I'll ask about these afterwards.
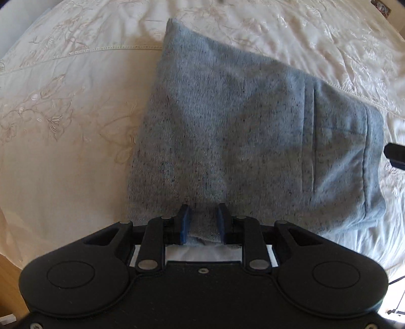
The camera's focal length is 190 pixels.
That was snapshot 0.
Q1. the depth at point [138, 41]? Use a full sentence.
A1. From the look of it, point [138, 41] is 23.1cm from the camera.

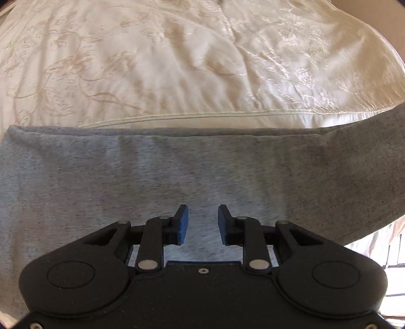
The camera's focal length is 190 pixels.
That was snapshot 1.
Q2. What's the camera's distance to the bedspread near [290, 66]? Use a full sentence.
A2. The distance between the lens and the bedspread near [290, 66] is 29.3cm.

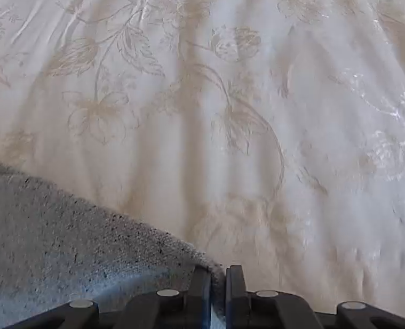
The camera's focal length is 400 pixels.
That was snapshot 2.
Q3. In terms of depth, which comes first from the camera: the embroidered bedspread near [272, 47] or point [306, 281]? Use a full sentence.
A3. Of point [306, 281] and the embroidered bedspread near [272, 47], the one nearer the lens is point [306, 281].

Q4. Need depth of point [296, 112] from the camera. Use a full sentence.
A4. Point [296, 112] is at a depth of 37.7cm.

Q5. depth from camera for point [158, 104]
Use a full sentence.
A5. The depth of point [158, 104] is 37.3cm.

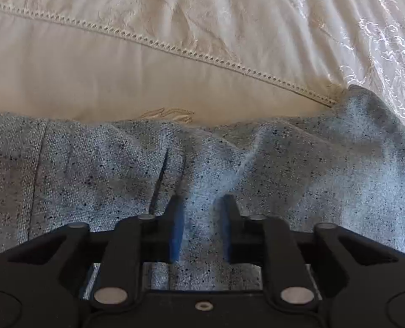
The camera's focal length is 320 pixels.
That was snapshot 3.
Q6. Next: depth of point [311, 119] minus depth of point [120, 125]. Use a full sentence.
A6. Taking point [120, 125] as the reference, point [311, 119] is farther away by 5.7cm.

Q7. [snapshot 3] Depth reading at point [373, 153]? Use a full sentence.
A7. Point [373, 153] has a depth from the camera of 24.2cm.

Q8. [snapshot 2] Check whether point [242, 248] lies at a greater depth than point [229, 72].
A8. nope

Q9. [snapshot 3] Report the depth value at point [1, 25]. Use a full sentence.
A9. The distance from the camera to point [1, 25] is 18.8cm.

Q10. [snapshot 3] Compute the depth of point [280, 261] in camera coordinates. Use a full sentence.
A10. The depth at point [280, 261] is 7.7cm.

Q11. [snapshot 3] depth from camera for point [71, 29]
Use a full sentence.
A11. The distance between the lens and point [71, 29] is 20.5cm.

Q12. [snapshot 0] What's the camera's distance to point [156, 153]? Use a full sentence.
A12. The depth of point [156, 153] is 15.6cm.

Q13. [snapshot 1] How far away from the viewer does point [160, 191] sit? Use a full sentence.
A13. The range from the camera to point [160, 191] is 18.4cm.

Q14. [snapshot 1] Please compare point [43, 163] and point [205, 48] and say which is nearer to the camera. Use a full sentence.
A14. Of the two, point [43, 163] and point [205, 48], the one nearest the camera is point [43, 163].

